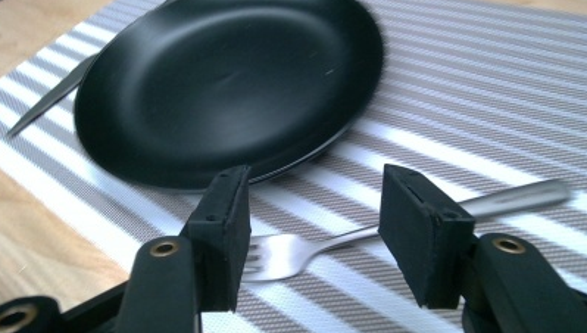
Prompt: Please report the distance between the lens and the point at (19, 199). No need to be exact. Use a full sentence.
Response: The z-distance from the camera to the point at (19, 199) is 207 mm.

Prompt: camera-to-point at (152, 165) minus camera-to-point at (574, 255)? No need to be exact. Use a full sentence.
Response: In this image, the point at (152, 165) is behind the point at (574, 255) by roughly 43 mm.

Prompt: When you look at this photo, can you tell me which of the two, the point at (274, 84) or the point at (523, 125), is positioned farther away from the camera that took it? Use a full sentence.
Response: Between the point at (274, 84) and the point at (523, 125), the object deeper in the scene is the point at (274, 84).

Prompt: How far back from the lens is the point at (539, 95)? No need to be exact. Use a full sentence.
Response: From where the picture was taken, the point at (539, 95) is about 194 mm away.

